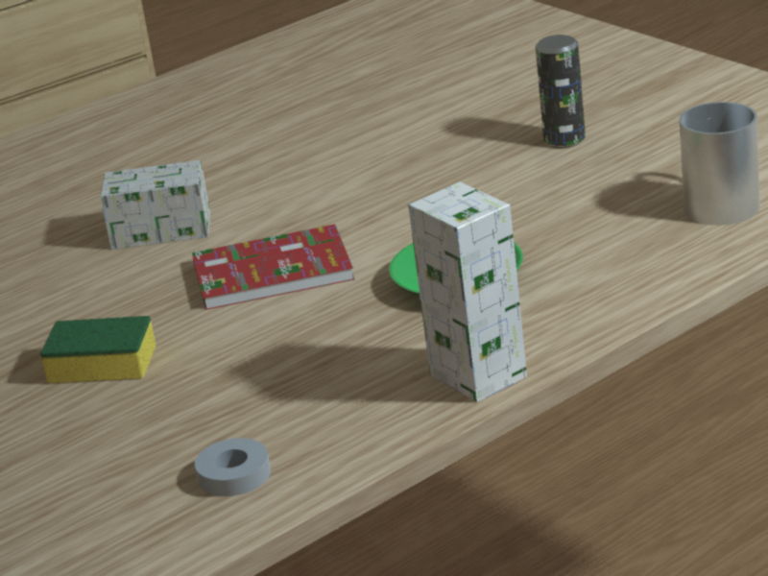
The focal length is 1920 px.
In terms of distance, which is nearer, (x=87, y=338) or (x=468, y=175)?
(x=87, y=338)

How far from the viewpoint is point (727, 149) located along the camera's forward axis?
2.13m

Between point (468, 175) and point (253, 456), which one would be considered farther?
point (468, 175)

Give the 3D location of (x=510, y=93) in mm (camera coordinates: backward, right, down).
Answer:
(-2577, 169, -260)

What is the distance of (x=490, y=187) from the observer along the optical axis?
2.34 m

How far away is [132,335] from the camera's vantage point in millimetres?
2042

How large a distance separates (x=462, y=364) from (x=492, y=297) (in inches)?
3.11

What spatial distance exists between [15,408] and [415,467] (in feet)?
1.48

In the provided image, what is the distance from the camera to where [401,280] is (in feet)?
6.95

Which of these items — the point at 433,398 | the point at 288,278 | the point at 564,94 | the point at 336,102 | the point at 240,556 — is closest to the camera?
the point at 240,556

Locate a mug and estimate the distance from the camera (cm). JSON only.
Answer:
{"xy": [720, 162], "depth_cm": 214.3}

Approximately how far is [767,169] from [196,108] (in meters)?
0.82

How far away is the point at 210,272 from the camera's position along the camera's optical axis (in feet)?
7.21

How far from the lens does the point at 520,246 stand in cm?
219.5

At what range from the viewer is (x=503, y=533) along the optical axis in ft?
10.39

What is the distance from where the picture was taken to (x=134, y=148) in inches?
101.14

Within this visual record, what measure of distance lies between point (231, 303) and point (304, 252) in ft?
0.37

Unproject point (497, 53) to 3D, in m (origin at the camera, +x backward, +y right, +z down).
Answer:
(-2.706, 0.160, -0.330)
